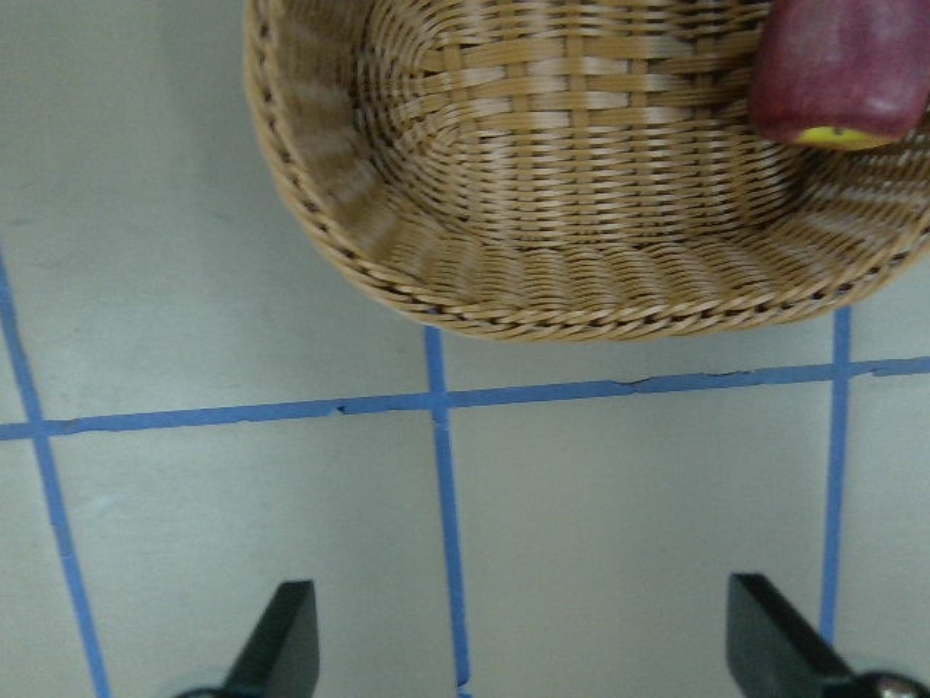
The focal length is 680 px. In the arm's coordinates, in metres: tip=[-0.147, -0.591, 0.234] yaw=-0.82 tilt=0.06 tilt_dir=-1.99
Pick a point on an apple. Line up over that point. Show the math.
Apple: at (840, 73)
Where the gripper would land: (479, 380)
Gap right in the image ≈ 0.154 m
Gap up in the image ≈ 0.148 m
Image right, in the arm's axes = (cos(yaw), sin(yaw)) = (cos(-0.82), sin(-0.82)) = (0.682, -0.731)
Image up, in the arm's axes = (-sin(yaw), cos(yaw)) = (0.731, 0.682)
Move = gap right × image right + gap up × image up = 0.154 × (0.682, -0.731) + 0.148 × (0.731, 0.682) = (0.213, -0.012) m
Goal = tip + move = (-0.147, -0.591) + (0.213, -0.012) = (0.066, -0.603) m
Distance to move = √(0.213² + (-0.012)²) = 0.213 m
Lined up before the move (within 0.02 m)? 0.213 ≥ 0.02, so no
